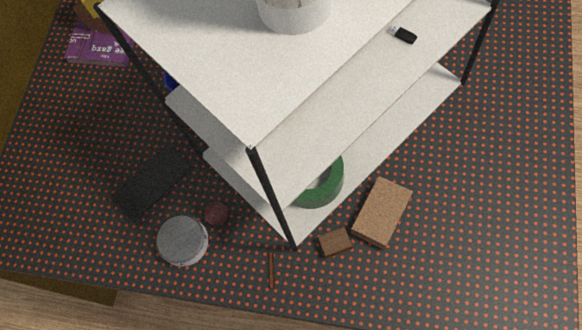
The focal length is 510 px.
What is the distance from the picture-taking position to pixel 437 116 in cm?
91.3

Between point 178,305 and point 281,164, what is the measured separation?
0.97 meters

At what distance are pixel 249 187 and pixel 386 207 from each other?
0.24m

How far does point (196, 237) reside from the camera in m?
0.84

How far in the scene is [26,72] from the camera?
1.03 meters

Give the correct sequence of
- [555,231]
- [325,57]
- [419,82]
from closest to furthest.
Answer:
[325,57] < [555,231] < [419,82]

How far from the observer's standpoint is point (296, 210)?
86.9cm

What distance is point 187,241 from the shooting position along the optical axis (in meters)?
0.84

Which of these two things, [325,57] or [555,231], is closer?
[325,57]

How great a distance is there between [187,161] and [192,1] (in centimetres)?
44.0

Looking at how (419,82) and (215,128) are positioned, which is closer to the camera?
(215,128)

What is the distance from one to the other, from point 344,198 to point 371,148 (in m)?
0.10

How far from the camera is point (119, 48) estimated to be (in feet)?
3.35

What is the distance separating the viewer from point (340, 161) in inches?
33.19

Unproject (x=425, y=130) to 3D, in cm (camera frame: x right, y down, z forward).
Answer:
(23.8, -6.2, 90.6)

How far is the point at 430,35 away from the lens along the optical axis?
72.9 cm

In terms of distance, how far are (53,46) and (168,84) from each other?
0.35 metres

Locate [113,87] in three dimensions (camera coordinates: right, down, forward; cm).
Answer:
(-35.5, -15.4, 100.8)

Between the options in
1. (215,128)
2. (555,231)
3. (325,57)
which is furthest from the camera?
(555,231)

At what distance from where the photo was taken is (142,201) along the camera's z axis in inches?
35.49

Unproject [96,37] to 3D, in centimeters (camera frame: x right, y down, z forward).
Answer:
(-40.0, -26.1, 103.6)

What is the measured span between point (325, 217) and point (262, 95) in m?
0.42
